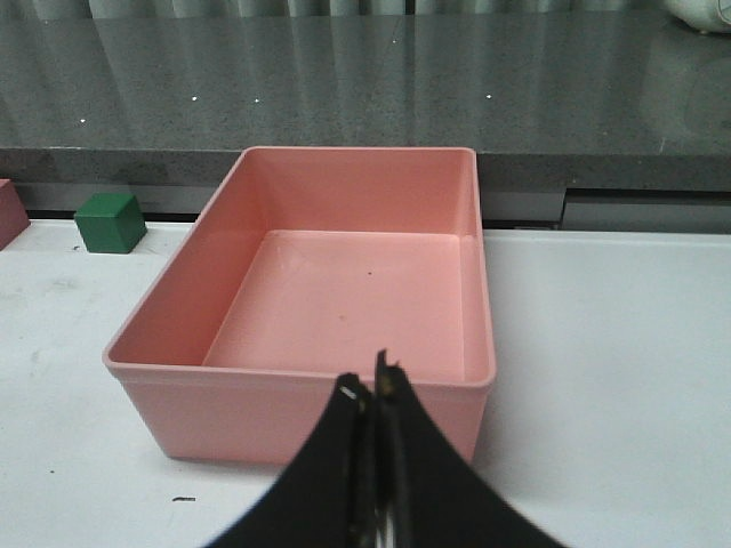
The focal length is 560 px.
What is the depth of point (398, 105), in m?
0.709
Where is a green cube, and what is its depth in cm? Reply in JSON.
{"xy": [110, 222], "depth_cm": 60.9}
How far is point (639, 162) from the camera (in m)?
0.576
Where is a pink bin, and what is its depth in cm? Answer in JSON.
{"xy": [326, 257], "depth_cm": 60.2}
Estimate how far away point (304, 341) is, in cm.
50.0
